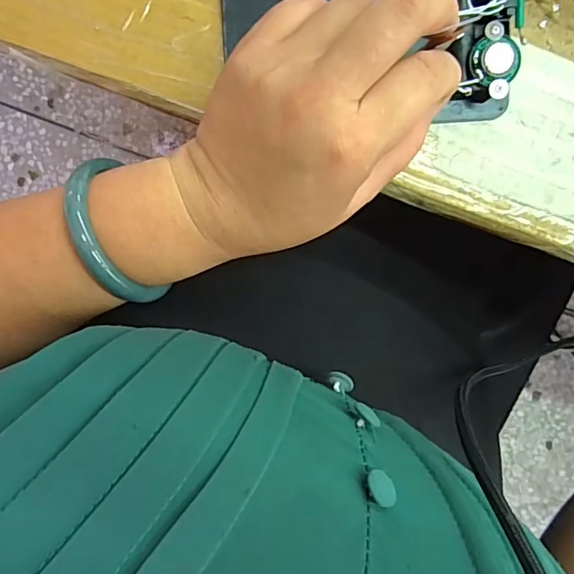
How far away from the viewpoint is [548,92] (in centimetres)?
24.7

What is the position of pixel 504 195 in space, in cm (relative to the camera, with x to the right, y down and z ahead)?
(10.8, -4.7, 25.3)

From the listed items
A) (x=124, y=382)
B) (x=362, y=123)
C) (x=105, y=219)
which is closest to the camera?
(x=124, y=382)

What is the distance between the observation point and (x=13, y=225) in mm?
212

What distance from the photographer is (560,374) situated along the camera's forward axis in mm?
1104

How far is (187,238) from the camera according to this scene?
0.713 ft

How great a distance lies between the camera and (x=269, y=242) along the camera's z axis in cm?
21.7

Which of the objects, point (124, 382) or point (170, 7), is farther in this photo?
point (170, 7)

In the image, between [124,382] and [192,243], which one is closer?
[124,382]

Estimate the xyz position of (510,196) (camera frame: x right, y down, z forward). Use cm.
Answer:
(11.1, -4.6, 25.3)

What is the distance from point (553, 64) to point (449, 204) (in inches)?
3.24

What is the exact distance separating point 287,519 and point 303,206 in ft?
0.361

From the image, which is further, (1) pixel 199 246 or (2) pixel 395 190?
(2) pixel 395 190

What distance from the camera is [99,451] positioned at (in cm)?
13.4

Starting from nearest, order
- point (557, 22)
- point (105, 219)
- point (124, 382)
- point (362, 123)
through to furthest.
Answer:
point (124, 382) < point (362, 123) < point (105, 219) < point (557, 22)

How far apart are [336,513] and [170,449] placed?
0.191 feet

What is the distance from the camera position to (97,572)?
0.120 meters

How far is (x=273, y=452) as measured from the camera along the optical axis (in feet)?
0.527

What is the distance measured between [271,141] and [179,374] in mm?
90

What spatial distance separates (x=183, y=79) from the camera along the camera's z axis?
0.773 ft

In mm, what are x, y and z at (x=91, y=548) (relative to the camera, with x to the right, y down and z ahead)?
(-48, 63, 122)

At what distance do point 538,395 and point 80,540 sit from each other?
116.1 centimetres

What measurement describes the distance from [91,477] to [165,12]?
206mm
